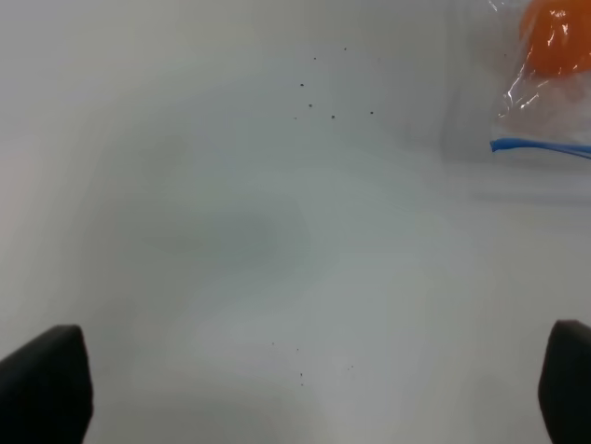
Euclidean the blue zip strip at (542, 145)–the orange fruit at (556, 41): 10.6 centimetres
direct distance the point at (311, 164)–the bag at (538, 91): 20.6 centimetres
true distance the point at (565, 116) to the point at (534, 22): 9.9 centimetres
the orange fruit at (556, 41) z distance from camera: 49.2 centimetres
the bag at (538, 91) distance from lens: 48.5 centimetres
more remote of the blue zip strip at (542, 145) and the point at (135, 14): The point at (135, 14)
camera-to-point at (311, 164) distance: 45.3 centimetres
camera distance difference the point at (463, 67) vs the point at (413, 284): 10.8 centimetres
